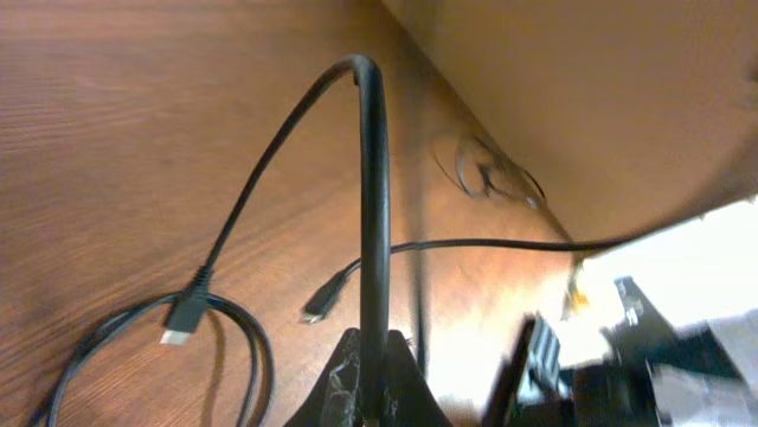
What width must the gripper clear to close on the small plug at (191, 306)? Give it in mm. Say it as you would aloud.
Twenty-three millimetres.
Please report the distance between the lens and the small plug at (191, 306). Give it in mm. Say it as you would aloud.
Three hundred thirteen millimetres.
